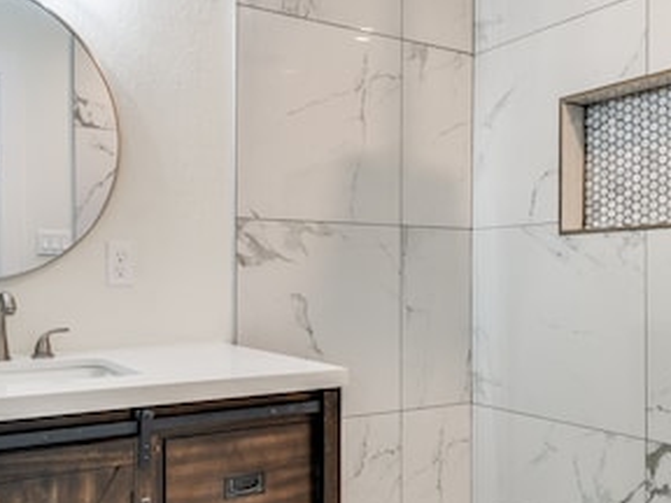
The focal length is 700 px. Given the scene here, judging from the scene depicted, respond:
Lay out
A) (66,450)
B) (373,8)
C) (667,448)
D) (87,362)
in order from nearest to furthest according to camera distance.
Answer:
(66,450)
(87,362)
(667,448)
(373,8)

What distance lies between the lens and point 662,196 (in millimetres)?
2198

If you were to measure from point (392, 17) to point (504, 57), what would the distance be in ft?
1.40

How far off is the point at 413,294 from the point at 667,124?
90 centimetres

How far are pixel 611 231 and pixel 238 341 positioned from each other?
117cm

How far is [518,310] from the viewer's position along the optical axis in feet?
8.18

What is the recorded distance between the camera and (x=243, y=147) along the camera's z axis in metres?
2.12

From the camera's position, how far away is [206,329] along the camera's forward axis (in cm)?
203

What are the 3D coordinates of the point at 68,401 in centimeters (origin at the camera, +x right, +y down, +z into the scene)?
(-50, 28, 122)

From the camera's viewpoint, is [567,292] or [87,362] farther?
[567,292]

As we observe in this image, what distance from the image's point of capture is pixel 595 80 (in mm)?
2298

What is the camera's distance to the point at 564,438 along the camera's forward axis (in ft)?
7.60

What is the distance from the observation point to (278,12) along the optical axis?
2.21m

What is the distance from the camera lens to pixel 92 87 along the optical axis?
184 cm

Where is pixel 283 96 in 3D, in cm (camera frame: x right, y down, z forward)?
(-18, -48, 220)

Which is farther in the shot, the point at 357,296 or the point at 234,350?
the point at 357,296

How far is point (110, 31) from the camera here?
1.89 meters

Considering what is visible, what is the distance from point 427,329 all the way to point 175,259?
3.20ft

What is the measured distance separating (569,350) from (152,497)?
4.94 ft

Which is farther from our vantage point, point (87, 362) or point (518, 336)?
point (518, 336)

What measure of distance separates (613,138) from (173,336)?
1506 mm

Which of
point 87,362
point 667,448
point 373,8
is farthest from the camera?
point 373,8

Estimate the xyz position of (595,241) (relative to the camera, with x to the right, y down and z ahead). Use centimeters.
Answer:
(79, -2, 228)
